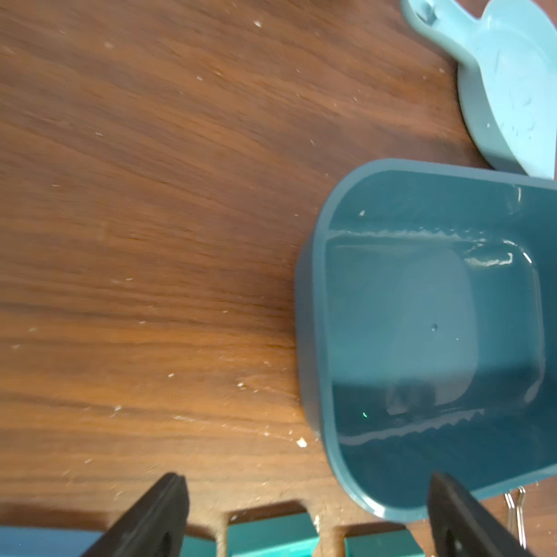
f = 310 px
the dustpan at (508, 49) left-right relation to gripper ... right
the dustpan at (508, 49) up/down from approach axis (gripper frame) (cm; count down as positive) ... -14.4
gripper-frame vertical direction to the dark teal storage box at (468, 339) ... down
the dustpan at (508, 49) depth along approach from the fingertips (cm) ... 26.9
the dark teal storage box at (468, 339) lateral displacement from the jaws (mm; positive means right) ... 132
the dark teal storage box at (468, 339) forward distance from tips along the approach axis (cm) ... 14.5
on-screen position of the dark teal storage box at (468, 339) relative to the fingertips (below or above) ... above
